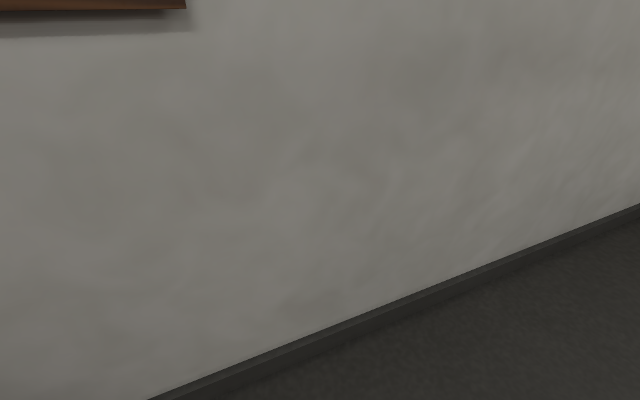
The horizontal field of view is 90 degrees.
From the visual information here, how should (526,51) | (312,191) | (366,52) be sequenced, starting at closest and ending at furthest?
(366,52) < (312,191) < (526,51)

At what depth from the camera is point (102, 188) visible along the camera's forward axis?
48.06 inches

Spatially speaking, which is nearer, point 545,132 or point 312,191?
point 312,191

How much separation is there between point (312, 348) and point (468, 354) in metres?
1.155

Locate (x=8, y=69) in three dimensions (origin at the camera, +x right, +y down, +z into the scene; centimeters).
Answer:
(-91.4, -38.3, 94.5)

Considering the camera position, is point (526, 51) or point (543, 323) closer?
point (526, 51)

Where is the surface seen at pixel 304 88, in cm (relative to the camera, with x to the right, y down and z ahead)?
(-6.5, -46.8, 135.1)

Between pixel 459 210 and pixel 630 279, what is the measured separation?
2.143 m

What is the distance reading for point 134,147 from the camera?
1194mm

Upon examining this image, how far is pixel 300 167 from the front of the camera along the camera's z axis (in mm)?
1544

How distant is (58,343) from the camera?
1.484 meters

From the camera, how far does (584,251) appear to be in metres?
3.322

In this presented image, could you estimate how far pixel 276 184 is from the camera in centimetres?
153.7

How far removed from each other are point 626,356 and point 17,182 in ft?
12.247

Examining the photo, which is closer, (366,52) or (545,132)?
(366,52)

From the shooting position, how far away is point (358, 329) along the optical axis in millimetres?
2433

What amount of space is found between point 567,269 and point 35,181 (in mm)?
3985

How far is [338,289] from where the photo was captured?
217.1cm

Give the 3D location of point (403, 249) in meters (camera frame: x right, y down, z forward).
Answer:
(0.583, 0.345, 2.249)

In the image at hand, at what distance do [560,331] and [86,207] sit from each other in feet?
10.651

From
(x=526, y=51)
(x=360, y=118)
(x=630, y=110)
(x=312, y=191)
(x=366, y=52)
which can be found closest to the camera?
(x=366, y=52)

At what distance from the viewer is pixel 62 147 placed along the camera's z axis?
3.609ft

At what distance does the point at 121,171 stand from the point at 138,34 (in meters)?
0.492
